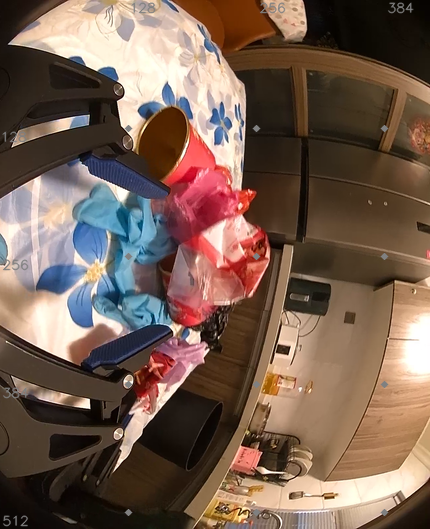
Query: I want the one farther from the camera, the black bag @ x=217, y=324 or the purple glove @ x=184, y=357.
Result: black bag
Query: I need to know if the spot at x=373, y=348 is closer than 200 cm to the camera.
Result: yep
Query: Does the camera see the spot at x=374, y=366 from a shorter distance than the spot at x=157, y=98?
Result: nope
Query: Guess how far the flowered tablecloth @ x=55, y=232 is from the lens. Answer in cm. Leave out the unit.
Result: 11.1
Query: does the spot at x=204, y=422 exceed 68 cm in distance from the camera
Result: nope
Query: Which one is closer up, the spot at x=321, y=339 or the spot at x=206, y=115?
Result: spot at x=206, y=115
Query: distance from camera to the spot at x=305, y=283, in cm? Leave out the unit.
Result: 119.9
